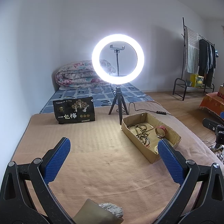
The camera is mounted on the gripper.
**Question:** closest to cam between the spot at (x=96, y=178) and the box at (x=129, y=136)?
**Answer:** the spot at (x=96, y=178)

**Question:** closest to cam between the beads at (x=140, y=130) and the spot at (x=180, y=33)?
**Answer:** the beads at (x=140, y=130)

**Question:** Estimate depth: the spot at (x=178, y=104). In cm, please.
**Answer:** 156.4 cm

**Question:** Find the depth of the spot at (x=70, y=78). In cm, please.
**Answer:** 116.0 cm

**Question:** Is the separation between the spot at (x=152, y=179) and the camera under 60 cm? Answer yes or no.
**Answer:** yes

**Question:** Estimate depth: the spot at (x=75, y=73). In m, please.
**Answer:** 1.158 m

